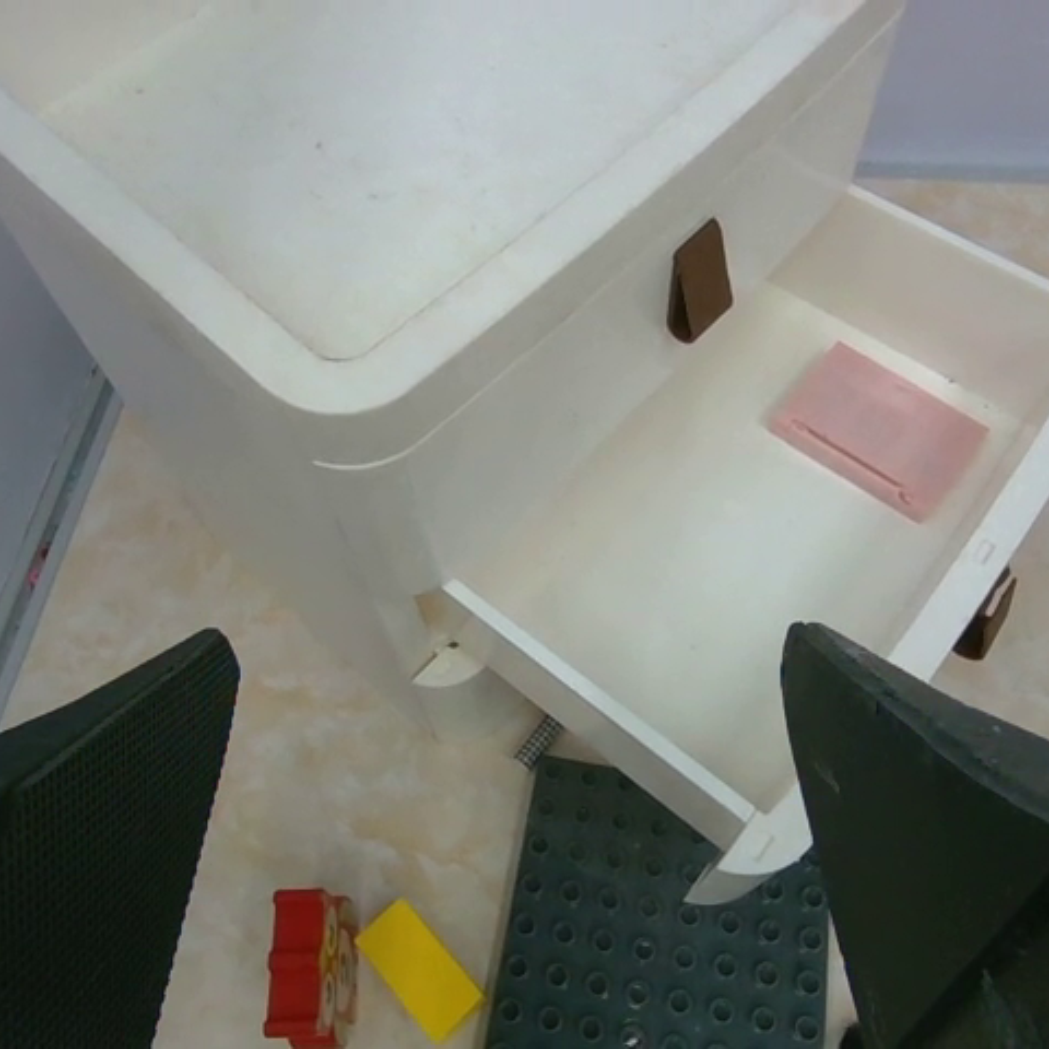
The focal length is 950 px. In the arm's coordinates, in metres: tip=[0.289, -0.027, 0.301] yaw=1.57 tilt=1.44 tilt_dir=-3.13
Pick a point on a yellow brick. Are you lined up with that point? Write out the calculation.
Yellow brick: pixel (435, 993)
Spot straight below the gripper: (546, 938)
Offset right in the picture ≈ -0.043 m
Offset up in the picture ≈ -0.021 m
Picture right, in the arm's axes = (cos(yaw), sin(yaw)) = (cos(1.57), sin(1.57)) = (0.001, 1.000)
Picture up, in the arm's axes = (-sin(yaw), cos(yaw)) = (-1.000, 0.001)
Move = offset right * picture right + offset up * picture up = -0.043 * (0.001, 1.000) + (-0.021) * (-1.000, 0.001) = (0.021, -0.043) m
New position = tip + move = (0.289, -0.027) + (0.021, -0.043) = (0.310, -0.070) m
Distance to move = sqrt(0.021^2 + (-0.043)^2) = 0.048 m
Lined up (within 0.02 m)? 0.048 >= 0.02, so no
